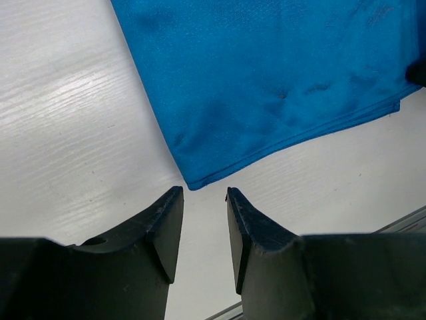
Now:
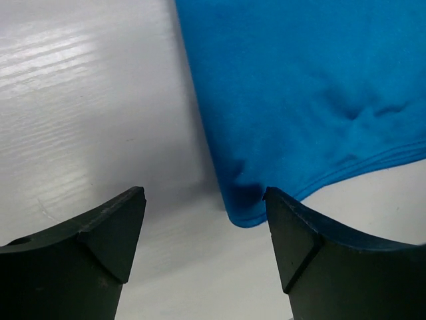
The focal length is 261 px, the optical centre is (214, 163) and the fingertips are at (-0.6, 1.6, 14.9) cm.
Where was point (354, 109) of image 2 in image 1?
[282, 89]
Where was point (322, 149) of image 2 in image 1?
[259, 125]
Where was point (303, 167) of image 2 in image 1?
[245, 141]
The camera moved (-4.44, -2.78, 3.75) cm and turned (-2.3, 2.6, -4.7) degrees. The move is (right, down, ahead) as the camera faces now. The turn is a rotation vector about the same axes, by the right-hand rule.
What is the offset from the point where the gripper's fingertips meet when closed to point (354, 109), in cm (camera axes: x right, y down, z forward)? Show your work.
In image 1: (282, 89)
Lens distortion: small
Without the rotation = (282, 89) rotated by (2.3, -2.6, 4.7) degrees = (276, 84)
Shift in x = 276 - 354 = -78 px
Pixels from centre = 276 - 214 = 62 px
Depth = (focal length * move right - pixels from centre * move ahead) / shift = (261 * (-4.44) - 62 * 3.75) / (-78) = (-1158.84 - 232.5) / (-78) = -1391.34 / (-78) = 17.8 cm
Right of the camera = (x - centre x) * depth / focal length = (354 - 214) * 17.8 / 261 = 9.5 cm
Down from the camera = (y - centre y) * depth / focal length = (109 - 163) * 17.8 / 261 = -3.7 cm
Offset = (right, down, depth) - fingertips = (9.5, -3.7, 17.8) - (-0.6, 1.6, 14.9) = (10.1, -5.3, 2.9) cm
Would the fingertips close on that exact spot? no
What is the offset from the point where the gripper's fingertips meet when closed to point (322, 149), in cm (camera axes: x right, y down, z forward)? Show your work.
In image 1: (259, 125)
Lens distortion: small
Without the rotation = (259, 125) rotated by (2.3, -2.6, 4.7) degrees = (251, 118)
Shift in x = 251 - 322 = -71 px
Pixels from centre = 251 - 214 = 37 px
Depth = (focal length * move right - pixels from centre * move ahead) / shift = (261 * (-4.44) - 37 * 3.75) / (-71) = (-1158.84 - 138.75) / (-71) = -1297.59 / (-71) = 18.3 cm
Right of the camera = (x - centre x) * depth / focal length = (322 - 214) * 18.3 / 261 = 7.6 cm
Down from the camera = (y - centre y) * depth / focal length = (149 - 163) * 18.3 / 261 = -1.0 cm
Offset = (right, down, depth) - fingertips = (7.6, -1.0, 18.3) - (-0.6, 1.6, 14.9) = (8.2, -2.6, 3.4) cm
Would the fingertips close on that exact spot? no
